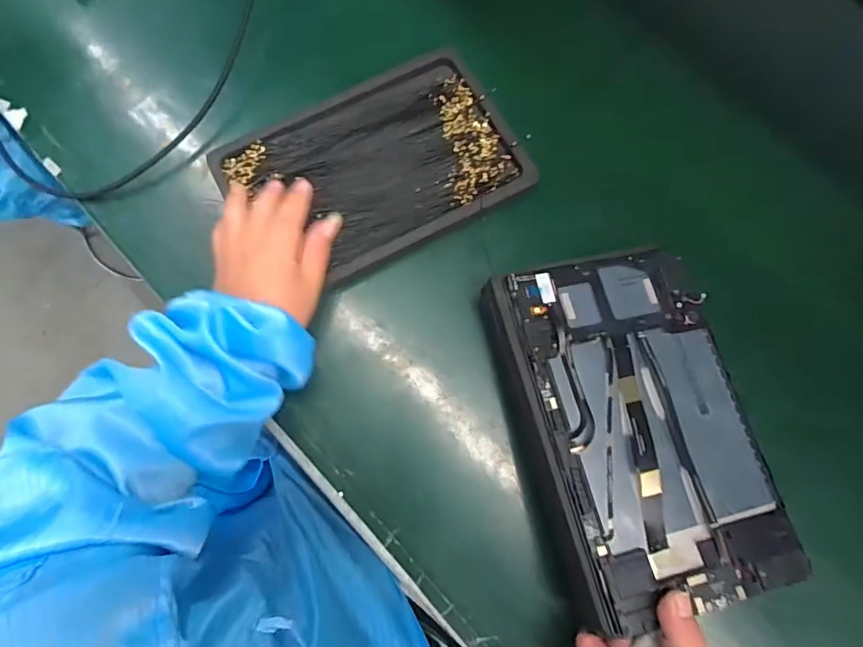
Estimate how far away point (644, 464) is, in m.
0.332
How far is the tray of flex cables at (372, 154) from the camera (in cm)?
43.0
